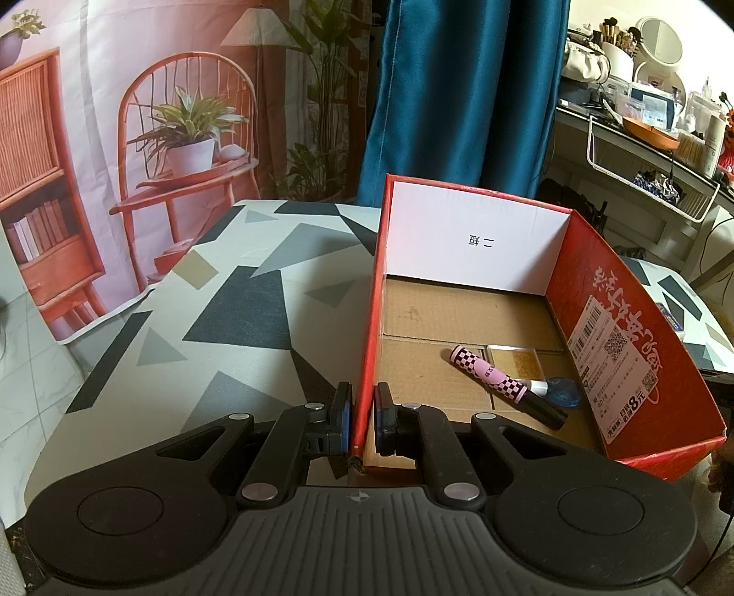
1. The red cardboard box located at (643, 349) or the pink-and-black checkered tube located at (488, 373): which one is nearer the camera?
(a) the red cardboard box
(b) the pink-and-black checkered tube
(a) the red cardboard box
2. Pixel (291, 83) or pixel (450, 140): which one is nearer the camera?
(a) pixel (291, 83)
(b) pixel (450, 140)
(b) pixel (450, 140)
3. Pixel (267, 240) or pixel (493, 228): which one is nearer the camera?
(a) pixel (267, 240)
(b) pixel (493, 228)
(b) pixel (493, 228)
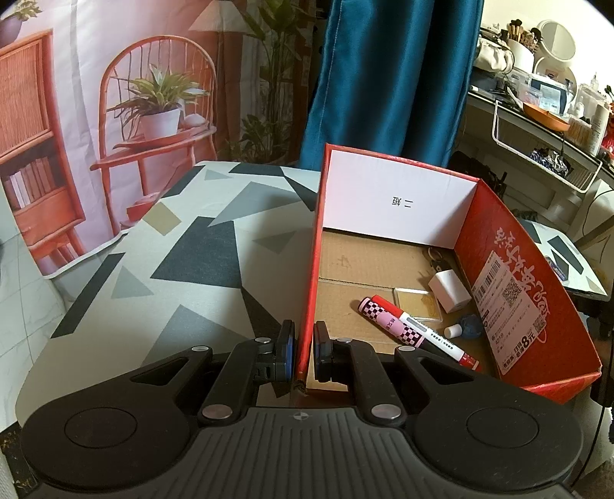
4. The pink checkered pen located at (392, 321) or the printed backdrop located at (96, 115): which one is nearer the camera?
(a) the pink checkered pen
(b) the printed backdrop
(a) the pink checkered pen
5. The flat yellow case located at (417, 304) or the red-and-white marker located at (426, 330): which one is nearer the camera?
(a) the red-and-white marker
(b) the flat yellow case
(a) the red-and-white marker
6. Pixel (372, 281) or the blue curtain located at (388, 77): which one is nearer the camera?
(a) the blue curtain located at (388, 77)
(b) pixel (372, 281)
(b) pixel (372, 281)
